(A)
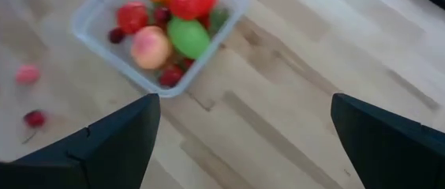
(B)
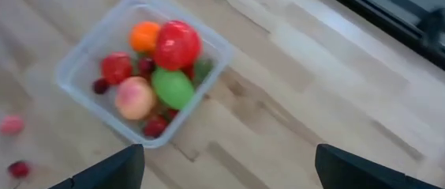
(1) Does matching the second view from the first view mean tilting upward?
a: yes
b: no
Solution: a
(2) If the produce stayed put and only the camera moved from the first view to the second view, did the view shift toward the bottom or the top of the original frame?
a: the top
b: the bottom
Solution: a
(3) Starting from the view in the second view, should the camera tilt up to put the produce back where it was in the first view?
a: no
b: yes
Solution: a
